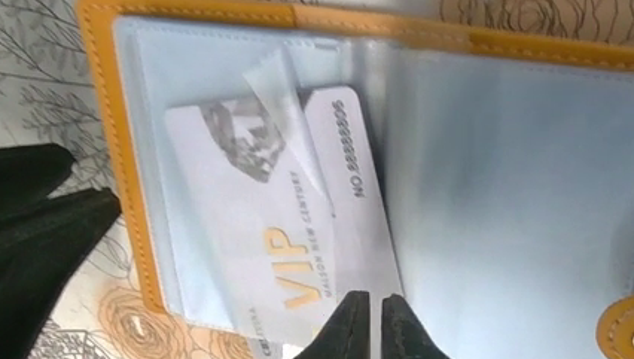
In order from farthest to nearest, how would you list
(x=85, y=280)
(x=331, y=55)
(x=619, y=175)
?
1. (x=85, y=280)
2. (x=331, y=55)
3. (x=619, y=175)

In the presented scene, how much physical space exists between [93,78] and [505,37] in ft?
0.354

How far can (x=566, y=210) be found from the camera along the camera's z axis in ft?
0.444

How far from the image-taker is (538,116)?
0.132m

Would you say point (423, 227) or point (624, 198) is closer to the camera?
point (624, 198)

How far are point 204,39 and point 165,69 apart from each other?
0.014 metres

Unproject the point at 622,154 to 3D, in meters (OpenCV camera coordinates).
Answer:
(0.062, -0.005, 0.126)

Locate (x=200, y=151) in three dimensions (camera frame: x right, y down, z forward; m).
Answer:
(-0.030, -0.007, 0.171)

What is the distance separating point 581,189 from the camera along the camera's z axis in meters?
0.132

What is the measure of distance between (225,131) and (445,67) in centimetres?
5.9

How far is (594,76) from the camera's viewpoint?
4.88 inches

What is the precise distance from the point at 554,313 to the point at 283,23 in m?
0.094

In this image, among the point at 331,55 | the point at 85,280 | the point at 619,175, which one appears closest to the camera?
the point at 619,175

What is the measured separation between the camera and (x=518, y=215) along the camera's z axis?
0.141m

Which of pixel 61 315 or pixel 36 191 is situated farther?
pixel 61 315

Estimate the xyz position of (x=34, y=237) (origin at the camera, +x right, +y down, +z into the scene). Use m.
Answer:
(-0.073, 0.015, 0.174)

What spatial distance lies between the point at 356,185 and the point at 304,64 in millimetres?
31

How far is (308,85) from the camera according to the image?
15.4 cm

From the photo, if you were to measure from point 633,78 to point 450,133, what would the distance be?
39mm

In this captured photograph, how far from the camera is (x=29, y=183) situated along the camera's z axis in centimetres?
19.9

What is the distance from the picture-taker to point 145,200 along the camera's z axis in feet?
0.619

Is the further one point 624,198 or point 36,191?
point 36,191

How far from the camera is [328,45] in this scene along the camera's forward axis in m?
0.148
